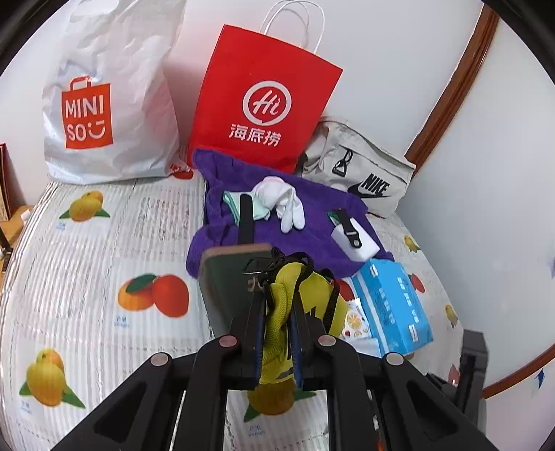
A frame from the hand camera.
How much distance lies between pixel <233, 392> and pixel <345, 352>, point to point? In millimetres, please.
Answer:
170
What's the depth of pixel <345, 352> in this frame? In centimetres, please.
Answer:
6.7
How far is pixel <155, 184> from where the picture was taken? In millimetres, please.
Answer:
327
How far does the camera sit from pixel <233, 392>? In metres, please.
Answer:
0.169
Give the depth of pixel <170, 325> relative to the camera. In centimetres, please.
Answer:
19.4
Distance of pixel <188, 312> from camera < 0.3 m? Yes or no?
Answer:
yes
